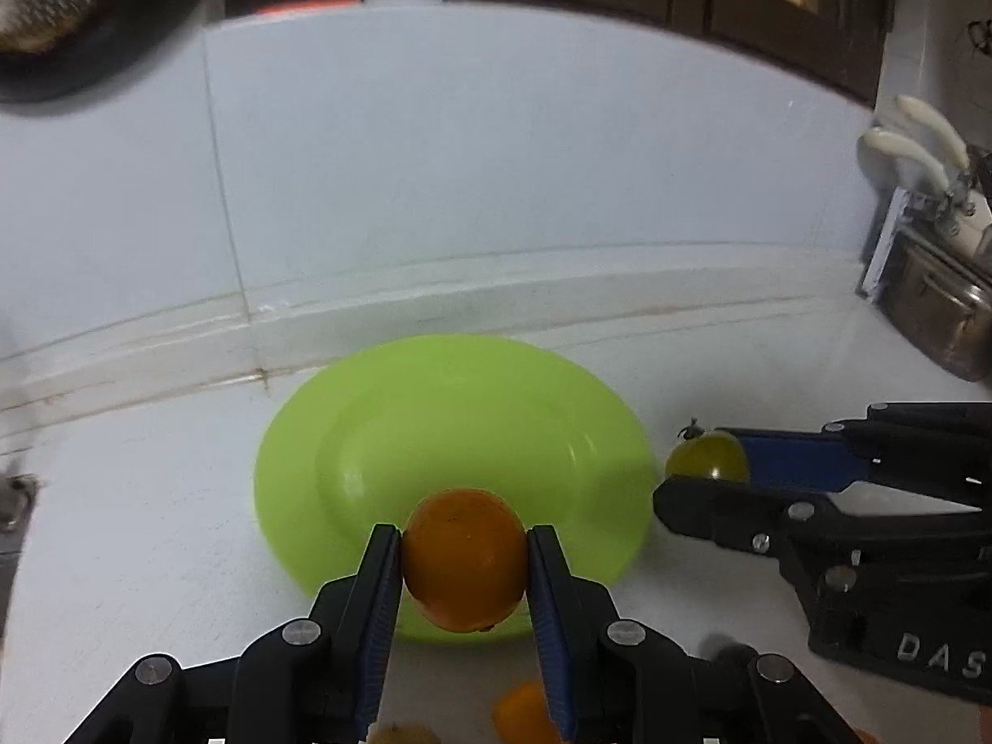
Relative to the camera, is the green plate @ [397, 422] closer or farther than the green fruit @ [715, 456]? Answer in JSON.
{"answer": "farther"}
In the camera view, which way is the green fruit @ [715, 456] from the green plate @ [397, 422]: left or right? Answer in JSON.
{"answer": "right"}
Which way in the image, up or down, should the robot move the green plate @ [397, 422] to put it at the small orange @ [461, 544]? Answer in JSON.
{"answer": "down"}
Which way, left or right, should the small orange @ [461, 544] be dragged across the image to reach the green fruit @ [715, 456]? Answer in JSON.
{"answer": "right"}
Depth relative to the camera, the small orange @ [461, 544] vs the green plate @ [397, 422]: closer or farther? Answer in JSON.
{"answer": "closer"}
Is the small orange @ [461, 544] too wide for gripper fingers that max out at 0.015 m? Answer in JSON.
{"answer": true}
